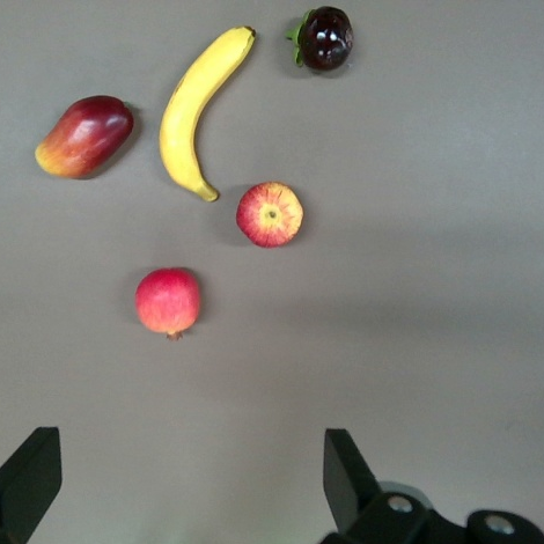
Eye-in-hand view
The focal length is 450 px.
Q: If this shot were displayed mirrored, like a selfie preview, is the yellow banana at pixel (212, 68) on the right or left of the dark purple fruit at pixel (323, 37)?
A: Right
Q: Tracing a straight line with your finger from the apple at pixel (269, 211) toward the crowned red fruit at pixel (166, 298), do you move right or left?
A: Left
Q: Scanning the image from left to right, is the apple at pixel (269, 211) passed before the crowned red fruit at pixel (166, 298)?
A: No
